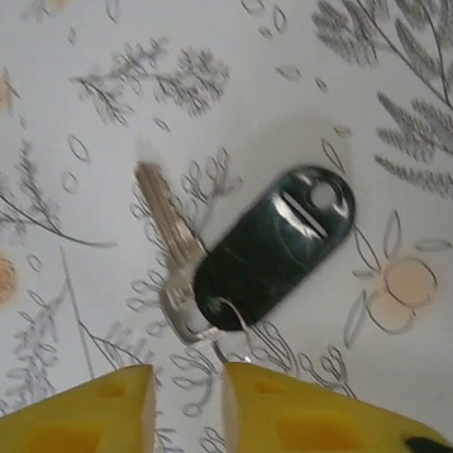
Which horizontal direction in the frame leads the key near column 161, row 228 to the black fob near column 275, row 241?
right
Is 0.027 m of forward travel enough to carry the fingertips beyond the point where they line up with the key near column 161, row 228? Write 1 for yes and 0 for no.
0
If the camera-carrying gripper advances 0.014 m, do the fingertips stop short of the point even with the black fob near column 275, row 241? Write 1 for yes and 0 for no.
1
